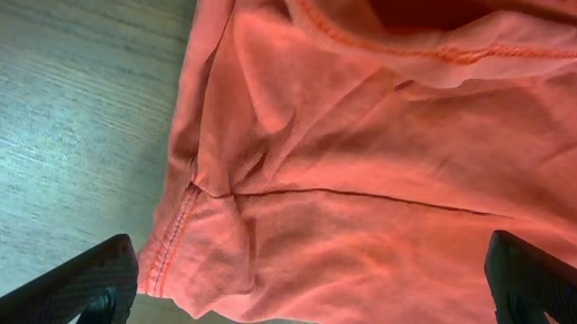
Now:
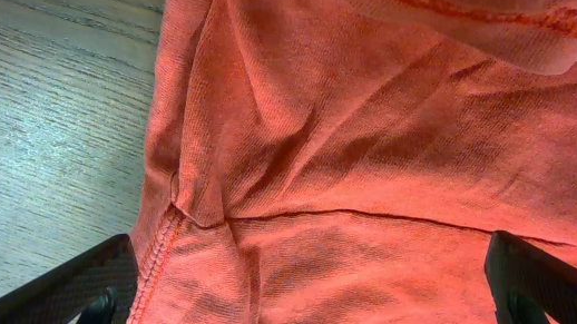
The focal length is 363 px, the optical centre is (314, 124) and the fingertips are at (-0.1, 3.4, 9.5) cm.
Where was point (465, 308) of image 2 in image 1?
[418, 268]
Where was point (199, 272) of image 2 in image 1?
[211, 232]
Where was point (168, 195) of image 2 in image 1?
[188, 176]
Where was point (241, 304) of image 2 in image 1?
[242, 257]
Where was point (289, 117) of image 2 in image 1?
[277, 118]
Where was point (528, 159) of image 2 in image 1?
[453, 148]
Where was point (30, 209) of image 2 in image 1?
[73, 193]
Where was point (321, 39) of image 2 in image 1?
[300, 62]
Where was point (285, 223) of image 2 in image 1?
[276, 198]
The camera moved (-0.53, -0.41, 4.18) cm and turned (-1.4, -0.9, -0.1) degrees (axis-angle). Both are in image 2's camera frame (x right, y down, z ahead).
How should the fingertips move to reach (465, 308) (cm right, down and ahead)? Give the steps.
In image 1: (418, 268)
Lens distortion: small
Corrected for the turn = (418, 268) rotated by (1.4, 0.9, 0.1) degrees = (423, 259)
Disparity in y = 259 − 308 = -49 px
Pixels from centre = 259 − 124 = 135 px
Depth = (focal length × move down − pixels from centre × move ahead) / disparity = (363 × (-0.41) − 135 × 4.18) / (-49) = (-148.83 − 564.3) / (-49) = -713.13 / (-49) = 14.6 cm
Right of the camera ≈ 6.2 cm
Down from the camera ≈ 7.5 cm
From the fingertips = (right, down, depth) − fingertips = (6.2, 7.5, 14.6) − (-0.1, 3.4, 9.5) = (6.3, 4.1, 5.1) cm
Between the fingers? no
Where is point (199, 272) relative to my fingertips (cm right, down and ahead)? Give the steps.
In image 1: (211, 232)
Lens distortion: small
Corrected for the turn = (211, 232) rotated by (1.4, 0.9, 0.1) degrees = (218, 222)
Disparity in y = 222 − 272 = -50 px
Pixels from centre = 222 − 124 = 98 px
Depth = (focal length × move down − pixels from centre × move ahead) / disparity = (363 × (-0.41) − 98 × 4.18) / (-50) = (-148.83 − 409.64) / (-50) = -558.47 / (-50) = 11.2 cm
Right of the camera = (x − centre x) × depth / focal length = (199 − 314) × 11.2 / 363 = -3.5 cm
Down from the camera = (y − centre y) × depth / focal length = (272 − 124) × 11.2 / 363 = 4.6 cm
From the fingertips = (right, down, depth) − fingertips = (-3.5, 4.6, 11.2) − (-0.1, 3.4, 9.5) = (-3.4, 1.2, 1.7) cm
Between the fingers? no
